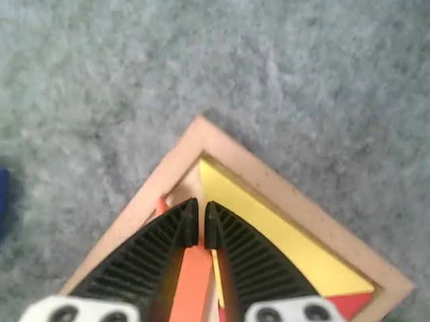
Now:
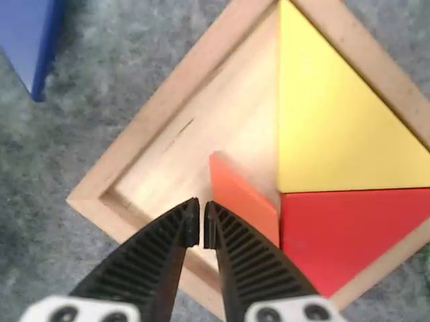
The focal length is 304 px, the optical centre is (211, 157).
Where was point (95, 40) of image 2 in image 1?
[34, 218]
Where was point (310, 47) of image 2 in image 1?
hidden
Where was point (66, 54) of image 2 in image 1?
[13, 230]
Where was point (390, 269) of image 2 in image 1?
out of view
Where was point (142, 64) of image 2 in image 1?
[76, 231]
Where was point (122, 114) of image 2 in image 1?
[65, 268]
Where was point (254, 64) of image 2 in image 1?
hidden
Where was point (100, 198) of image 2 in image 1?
out of view
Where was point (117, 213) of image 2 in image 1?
out of view
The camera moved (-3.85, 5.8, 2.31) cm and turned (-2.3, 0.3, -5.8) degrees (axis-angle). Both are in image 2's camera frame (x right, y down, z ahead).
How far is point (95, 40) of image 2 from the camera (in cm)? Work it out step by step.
Match in image 1: (34, 218)
Lens distortion: small
Corrected for the turn = (34, 218) rotated by (2.3, -0.3, 5.8) degrees = (28, 187)
Shift in y = 187 - 40 = 147 px
Pixels from centre = 187 - 157 = 30 px
Depth = (focal length · move down - pixels from centre · move ahead) / shift = (304 · 5.8 - 30 · 2.31) / 147 = (1763.2 - 69.3) / 147 = 1693.9 / 147 = 11.5 cm
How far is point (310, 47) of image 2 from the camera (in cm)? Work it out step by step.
Match in image 1: hidden, so can't triangulate
Depth by eye ≈ 10.9 cm
